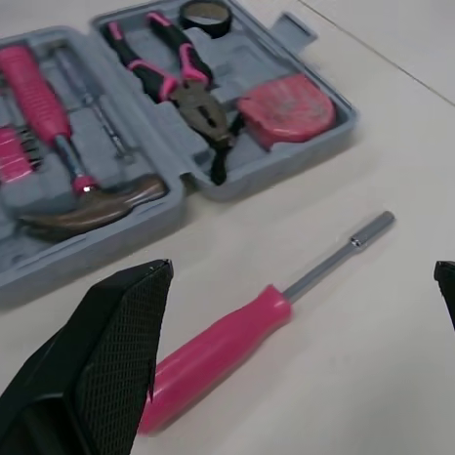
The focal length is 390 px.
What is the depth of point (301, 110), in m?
0.25
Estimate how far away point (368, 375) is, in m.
0.18
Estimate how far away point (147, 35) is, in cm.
31.0
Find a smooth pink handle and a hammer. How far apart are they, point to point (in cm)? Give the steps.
Smooth pink handle: at (202, 361), depth: about 16.7 cm
Hammer: at (101, 207), depth: about 21.0 cm
Offset across the image: about 9.4 cm
Depth offset = 21.0 - 16.7 = 4.3 cm
Total distance = sqrt(offset across the image^2 + depth offset^2) = sqrt(9.4^2 + 4.3^2) = 10.3 cm
